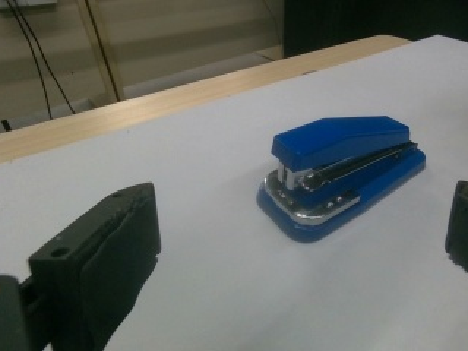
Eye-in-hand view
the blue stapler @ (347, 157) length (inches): 4.5
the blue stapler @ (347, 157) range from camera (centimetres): 19.9
